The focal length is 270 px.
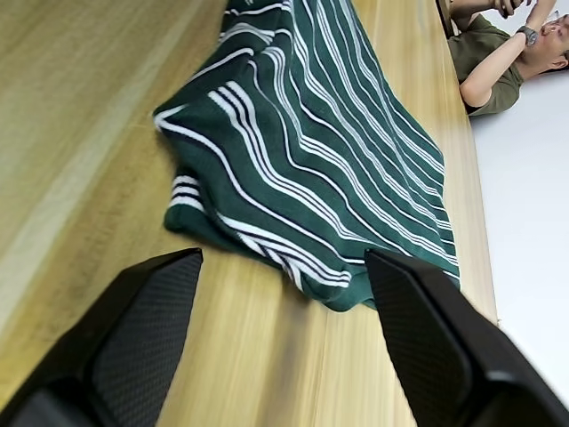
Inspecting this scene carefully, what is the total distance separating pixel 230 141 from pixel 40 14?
0.227ft

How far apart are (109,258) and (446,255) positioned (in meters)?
0.312

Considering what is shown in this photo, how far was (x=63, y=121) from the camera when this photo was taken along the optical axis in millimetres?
81

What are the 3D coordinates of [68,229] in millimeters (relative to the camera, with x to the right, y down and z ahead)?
(-63, 0, 79)

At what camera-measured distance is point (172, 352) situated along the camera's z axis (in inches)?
3.10

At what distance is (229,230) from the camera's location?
0.112 metres

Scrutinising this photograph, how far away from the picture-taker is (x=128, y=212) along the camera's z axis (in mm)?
92

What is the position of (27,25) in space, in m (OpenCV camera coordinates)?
(-0.077, -0.061, 0.077)

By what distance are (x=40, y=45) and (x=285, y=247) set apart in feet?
0.363

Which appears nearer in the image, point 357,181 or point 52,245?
point 52,245

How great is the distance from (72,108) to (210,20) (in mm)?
86

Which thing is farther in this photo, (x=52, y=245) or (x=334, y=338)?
(x=334, y=338)

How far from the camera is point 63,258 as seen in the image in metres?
0.077

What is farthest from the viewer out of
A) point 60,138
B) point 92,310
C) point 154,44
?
point 154,44

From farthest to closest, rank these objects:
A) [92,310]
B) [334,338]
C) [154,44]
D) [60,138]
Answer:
[334,338], [154,44], [60,138], [92,310]

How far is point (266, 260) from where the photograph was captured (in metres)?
0.128

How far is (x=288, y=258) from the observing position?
131 mm

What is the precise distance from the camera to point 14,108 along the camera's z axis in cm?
7.3

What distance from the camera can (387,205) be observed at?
0.223m

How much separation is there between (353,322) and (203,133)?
0.474 feet

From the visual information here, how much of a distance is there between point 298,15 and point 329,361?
209mm

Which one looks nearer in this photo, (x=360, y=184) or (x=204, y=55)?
(x=204, y=55)

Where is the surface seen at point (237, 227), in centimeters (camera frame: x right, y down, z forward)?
(-2.0, 0.0, 11.4)
